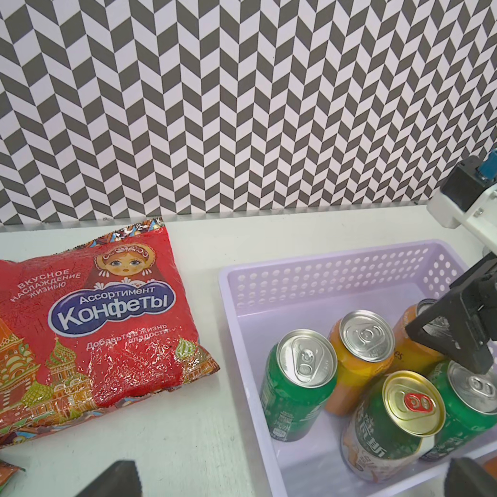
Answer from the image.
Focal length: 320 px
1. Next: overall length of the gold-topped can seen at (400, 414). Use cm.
11.4 cm
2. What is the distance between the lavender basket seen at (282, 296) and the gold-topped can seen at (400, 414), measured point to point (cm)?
21.9 cm
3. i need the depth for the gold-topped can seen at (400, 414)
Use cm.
27.1 cm
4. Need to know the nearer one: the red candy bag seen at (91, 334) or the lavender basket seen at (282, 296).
the red candy bag
